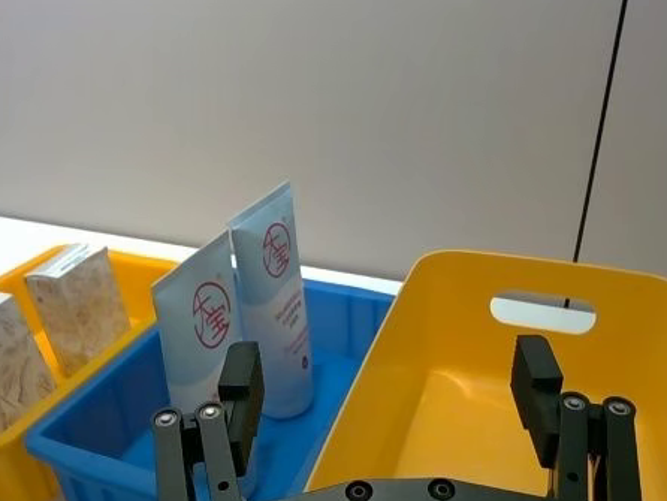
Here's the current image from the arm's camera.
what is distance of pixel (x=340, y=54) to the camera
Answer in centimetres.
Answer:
Looks like 55.6 centimetres.
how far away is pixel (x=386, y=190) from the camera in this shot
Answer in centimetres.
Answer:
That's 60.5 centimetres.
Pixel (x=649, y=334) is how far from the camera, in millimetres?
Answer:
It's roughly 377 millimetres from the lens.
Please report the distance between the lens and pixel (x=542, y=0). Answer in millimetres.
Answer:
Depth: 475 millimetres.
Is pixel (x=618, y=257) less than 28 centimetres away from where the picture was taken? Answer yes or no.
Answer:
No
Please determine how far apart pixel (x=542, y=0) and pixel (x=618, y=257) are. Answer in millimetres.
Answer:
Straight line: 243 millimetres.
